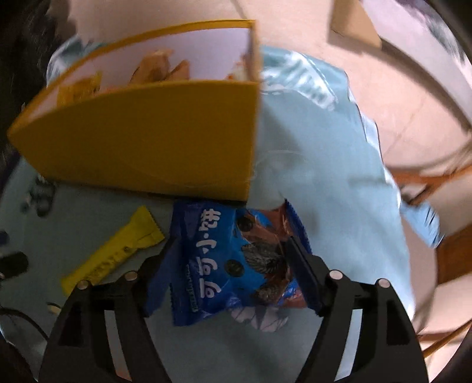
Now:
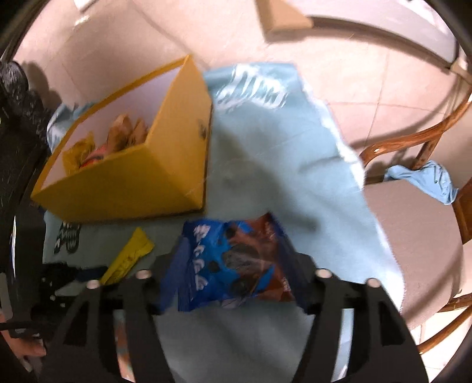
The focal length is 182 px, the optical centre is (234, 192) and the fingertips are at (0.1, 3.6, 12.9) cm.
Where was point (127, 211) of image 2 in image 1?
[131, 178]
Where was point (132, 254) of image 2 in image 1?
[130, 243]
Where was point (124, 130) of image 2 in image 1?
[162, 67]
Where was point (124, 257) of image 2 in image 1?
[118, 246]
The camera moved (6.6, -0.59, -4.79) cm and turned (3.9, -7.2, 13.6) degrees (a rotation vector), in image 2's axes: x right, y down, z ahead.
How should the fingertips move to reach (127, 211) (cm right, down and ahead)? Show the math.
Match in image 1: (131, 178)
Lens distortion: too large to triangulate
Estimated depth ≈ 19.7 cm
Right of the camera ≈ -13.3 cm
Down from the camera ≈ 2.4 cm
From the fingertips = (right, down, depth) - fingertips = (-13.3, 2.4, 19.7) - (0.1, 3.6, 12.9) = (-13.4, -1.2, 6.8) cm
If I closed now, would that point be between the fingertips? no
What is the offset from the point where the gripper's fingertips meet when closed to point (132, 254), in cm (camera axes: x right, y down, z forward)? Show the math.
Match in image 1: (130, 243)
Lens distortion: too large to triangulate
Estimated depth ≈ 18.3 cm
Right of the camera ≈ -12.1 cm
Down from the camera ≈ 7.3 cm
From the fingertips = (right, down, depth) - fingertips = (-12.1, 7.3, 18.3) - (0.1, 3.6, 12.9) = (-12.2, 3.7, 5.4) cm
If I closed now, would that point be between the fingertips? no
